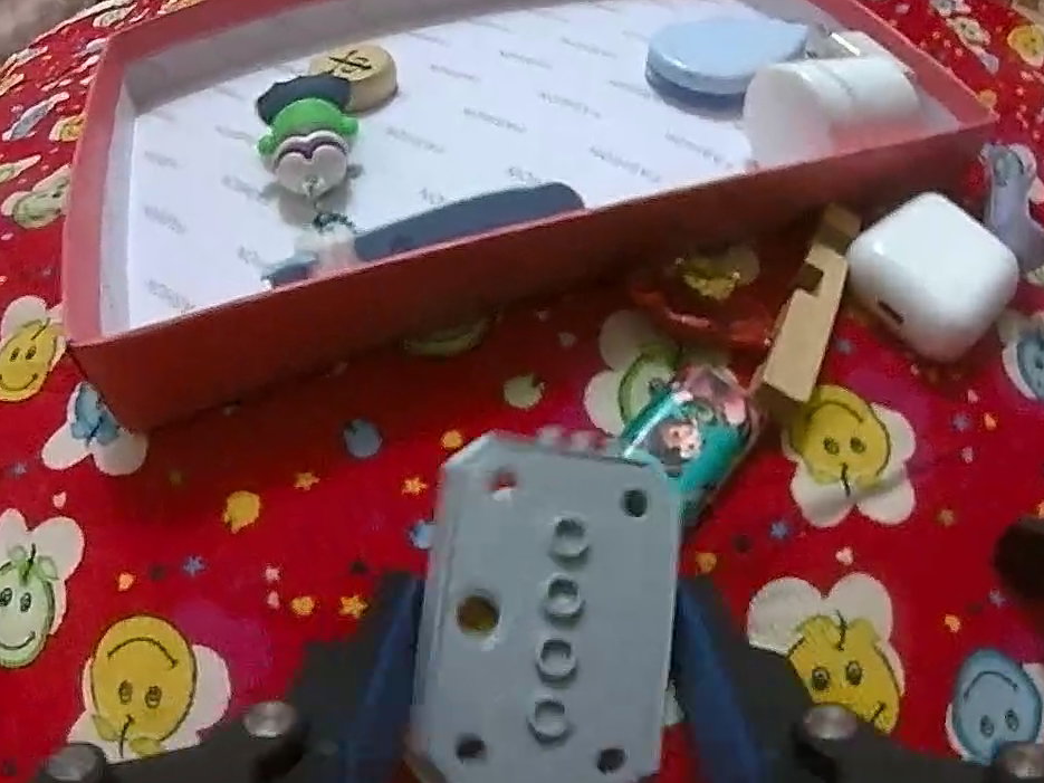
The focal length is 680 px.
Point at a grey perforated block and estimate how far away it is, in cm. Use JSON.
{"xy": [536, 706], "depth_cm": 10.3}
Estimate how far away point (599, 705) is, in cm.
10.5
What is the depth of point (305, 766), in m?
0.072
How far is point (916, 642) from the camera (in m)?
0.120
